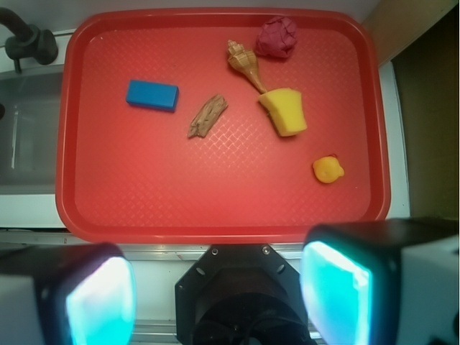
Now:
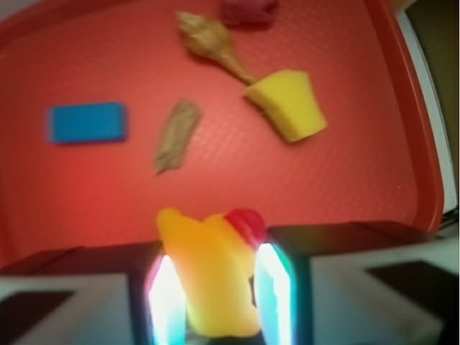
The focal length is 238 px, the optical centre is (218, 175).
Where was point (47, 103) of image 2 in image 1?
[128, 77]
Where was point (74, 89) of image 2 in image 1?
[149, 72]
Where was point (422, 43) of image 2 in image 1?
[398, 91]
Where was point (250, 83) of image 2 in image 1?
[263, 92]
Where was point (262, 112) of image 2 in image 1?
[267, 113]
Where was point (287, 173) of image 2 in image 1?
[276, 158]
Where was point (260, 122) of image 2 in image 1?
[265, 120]
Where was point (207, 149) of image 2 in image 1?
[225, 130]
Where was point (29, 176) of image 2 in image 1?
[103, 120]
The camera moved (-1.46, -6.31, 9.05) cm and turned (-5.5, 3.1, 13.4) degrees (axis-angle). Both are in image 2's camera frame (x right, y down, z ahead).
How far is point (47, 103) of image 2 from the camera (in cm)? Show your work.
Match in image 1: (128, 77)
Lens distortion: too large to triangulate
Depth ≈ 20.2 cm
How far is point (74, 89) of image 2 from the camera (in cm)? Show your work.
Match in image 1: (149, 72)
Lens distortion: too large to triangulate
Depth ≈ 20.2 cm
